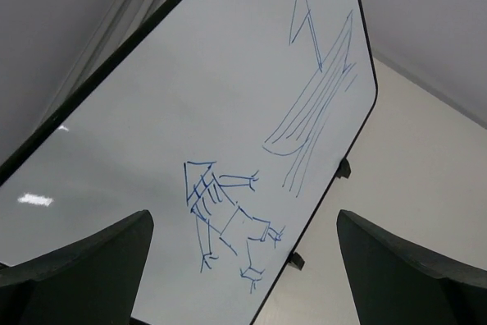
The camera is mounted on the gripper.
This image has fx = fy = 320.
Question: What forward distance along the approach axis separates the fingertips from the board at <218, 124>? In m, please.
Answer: 0.121

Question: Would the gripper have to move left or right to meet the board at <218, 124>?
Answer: left

